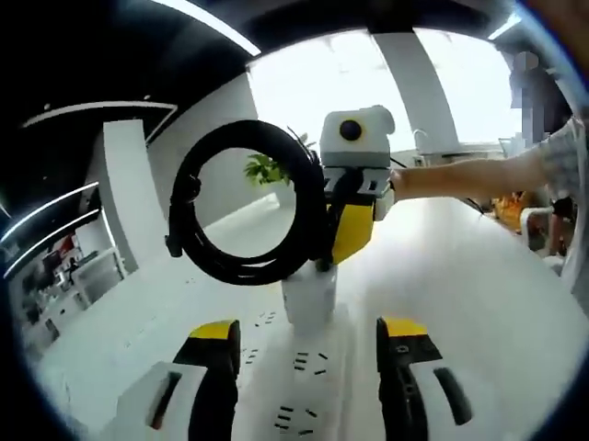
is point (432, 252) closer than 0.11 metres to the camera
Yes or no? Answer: No.
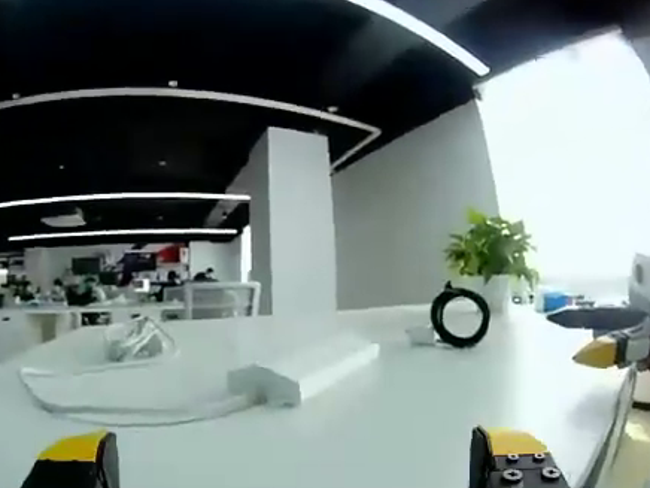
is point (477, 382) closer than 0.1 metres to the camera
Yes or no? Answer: No.
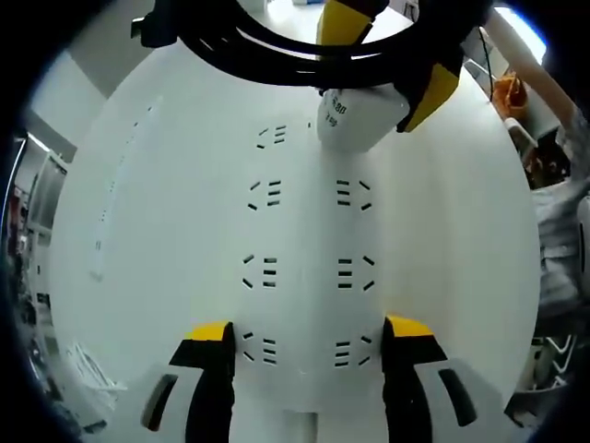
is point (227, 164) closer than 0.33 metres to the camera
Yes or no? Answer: Yes.
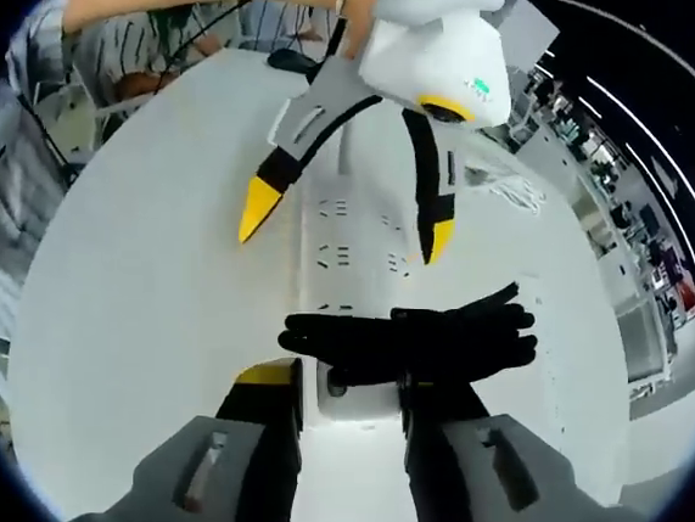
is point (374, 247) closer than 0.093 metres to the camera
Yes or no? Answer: No.
